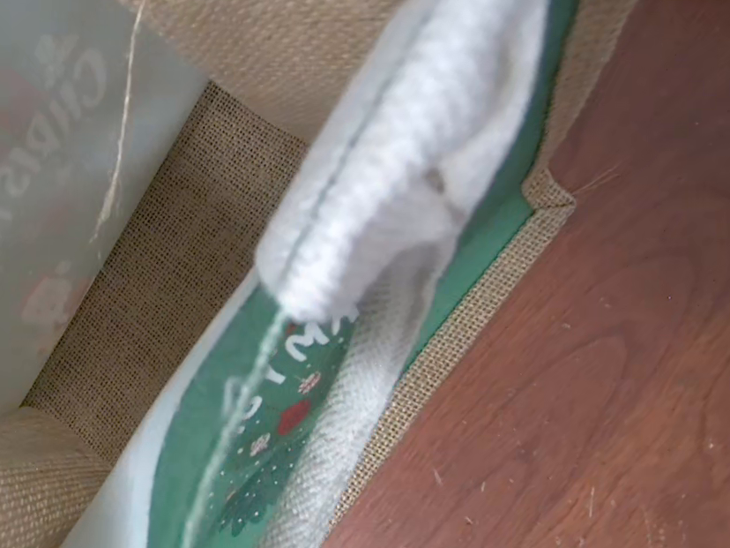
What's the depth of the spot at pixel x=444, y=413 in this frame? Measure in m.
0.279 m

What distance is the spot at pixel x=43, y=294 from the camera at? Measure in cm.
25.0 cm

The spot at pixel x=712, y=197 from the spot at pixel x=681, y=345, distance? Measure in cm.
5.5 cm

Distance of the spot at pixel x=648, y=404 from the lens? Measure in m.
0.278 m

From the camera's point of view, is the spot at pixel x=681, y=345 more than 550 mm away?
no

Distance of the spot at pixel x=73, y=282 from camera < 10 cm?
no

